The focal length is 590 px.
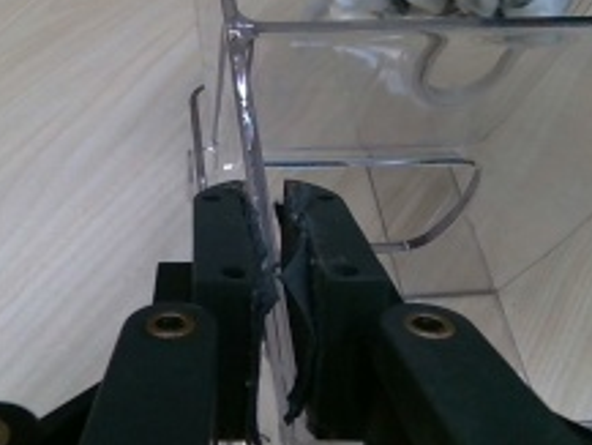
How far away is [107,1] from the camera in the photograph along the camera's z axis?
1.021 ft

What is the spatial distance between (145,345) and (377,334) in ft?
0.093

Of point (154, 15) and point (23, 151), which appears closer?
point (23, 151)

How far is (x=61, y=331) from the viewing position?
0.216 metres

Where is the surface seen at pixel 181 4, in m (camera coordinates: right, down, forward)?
(-0.064, -0.122, 0.321)

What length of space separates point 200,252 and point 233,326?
0.042 feet

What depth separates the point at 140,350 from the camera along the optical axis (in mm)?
66

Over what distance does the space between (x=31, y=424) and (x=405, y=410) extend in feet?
0.130

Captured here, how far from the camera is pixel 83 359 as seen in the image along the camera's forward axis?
0.213 m

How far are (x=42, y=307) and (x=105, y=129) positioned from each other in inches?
3.57

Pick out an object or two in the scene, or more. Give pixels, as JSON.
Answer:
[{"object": "thin clear wall", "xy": [274, 277]}]

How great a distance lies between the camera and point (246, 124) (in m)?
0.112

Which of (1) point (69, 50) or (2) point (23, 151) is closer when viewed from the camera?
(2) point (23, 151)

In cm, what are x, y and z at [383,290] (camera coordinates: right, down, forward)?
(1.1, 0.9, 8.1)

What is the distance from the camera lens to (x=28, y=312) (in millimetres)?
217

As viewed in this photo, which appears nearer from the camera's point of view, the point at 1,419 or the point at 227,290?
the point at 1,419

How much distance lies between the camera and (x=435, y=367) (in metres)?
0.067

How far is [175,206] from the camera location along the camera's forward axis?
0.832 feet
